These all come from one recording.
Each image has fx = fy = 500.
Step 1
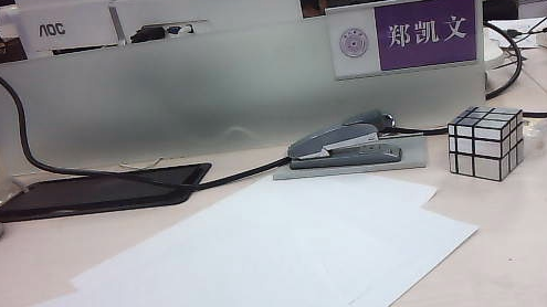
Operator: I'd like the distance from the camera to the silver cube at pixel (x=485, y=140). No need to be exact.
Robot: 0.51 m
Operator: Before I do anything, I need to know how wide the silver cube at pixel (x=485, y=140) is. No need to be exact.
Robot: 0.08 m
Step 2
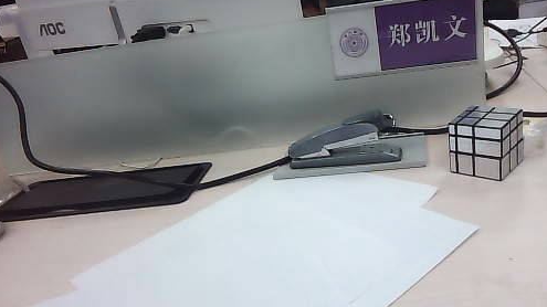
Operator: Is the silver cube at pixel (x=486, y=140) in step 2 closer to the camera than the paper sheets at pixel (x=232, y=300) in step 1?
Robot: no
